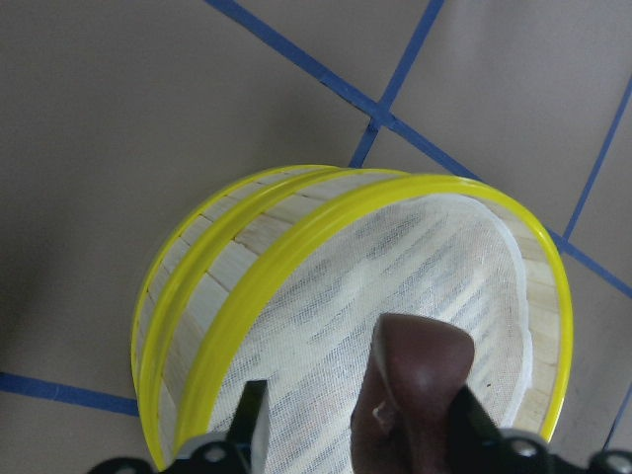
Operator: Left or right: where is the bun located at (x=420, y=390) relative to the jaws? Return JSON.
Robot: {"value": "right"}
